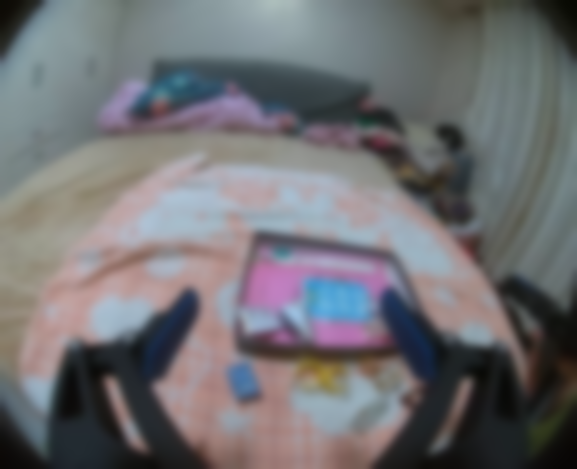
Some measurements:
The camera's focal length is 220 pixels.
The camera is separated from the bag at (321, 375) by 9.3 inches.
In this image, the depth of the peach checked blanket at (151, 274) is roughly 12.8 inches.
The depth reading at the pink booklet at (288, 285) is 14.5 inches.
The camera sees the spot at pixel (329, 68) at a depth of 68.5 inches.
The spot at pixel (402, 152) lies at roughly 60.6 inches from the camera.
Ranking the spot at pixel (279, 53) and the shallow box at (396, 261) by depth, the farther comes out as the spot at pixel (279, 53).
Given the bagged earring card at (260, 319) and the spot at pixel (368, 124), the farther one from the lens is the spot at pixel (368, 124).
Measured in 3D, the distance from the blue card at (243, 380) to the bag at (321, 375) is 3.8 inches.
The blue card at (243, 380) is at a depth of 8.2 inches.
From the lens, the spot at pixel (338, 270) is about 16.7 inches away.
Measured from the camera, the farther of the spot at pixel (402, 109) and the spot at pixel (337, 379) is the spot at pixel (402, 109).
